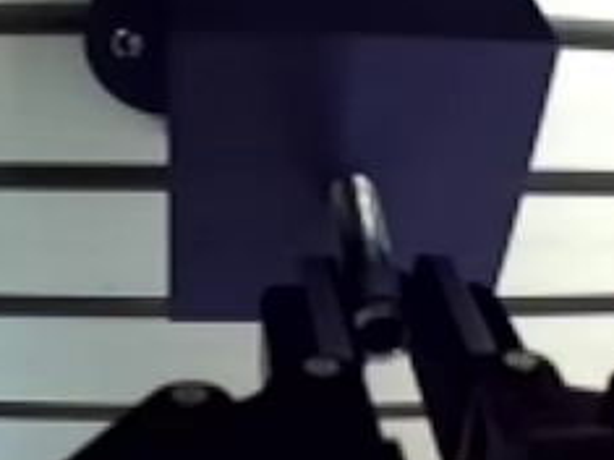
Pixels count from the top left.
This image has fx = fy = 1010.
Query: Tell me how far into the scene the block seen at (351, 90) sits, measured from the camera.
Result: around 7.4in
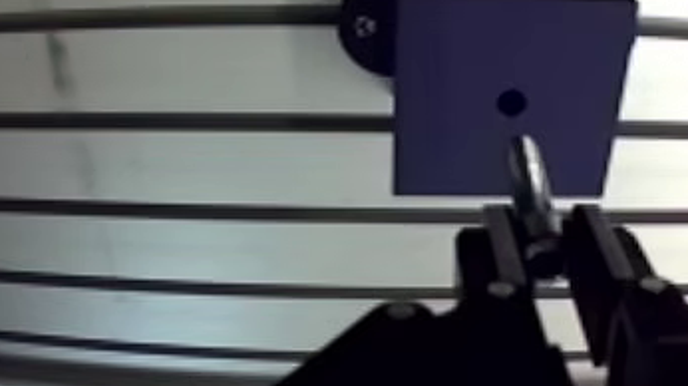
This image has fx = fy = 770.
Query: Tell me how far into the scene the surface at (675, 341) sits, measured from the camera.
Result: around 4.3in
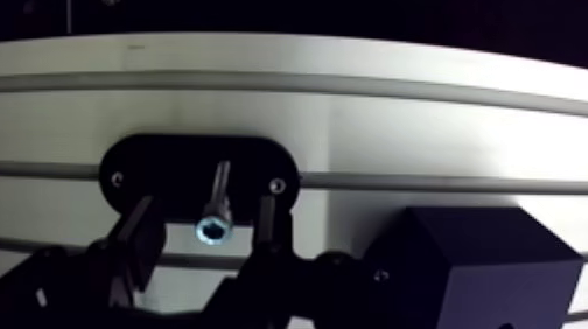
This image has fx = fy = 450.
Query: Tell me how far into the scene the dark block seen at (473, 273) sits, measured from the camera.
Result: around 6.8in
